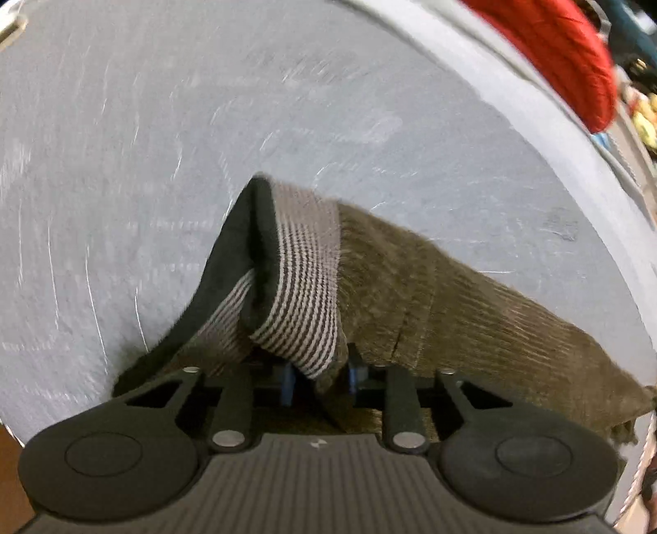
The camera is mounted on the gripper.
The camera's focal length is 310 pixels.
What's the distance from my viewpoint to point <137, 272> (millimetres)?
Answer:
187 mm.
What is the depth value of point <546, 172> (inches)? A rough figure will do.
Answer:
16 in.
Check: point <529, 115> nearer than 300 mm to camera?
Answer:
No.
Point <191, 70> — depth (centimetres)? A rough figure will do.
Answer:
24 cm.
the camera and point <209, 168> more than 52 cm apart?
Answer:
No.
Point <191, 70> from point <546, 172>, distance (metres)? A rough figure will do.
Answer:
0.53 m.
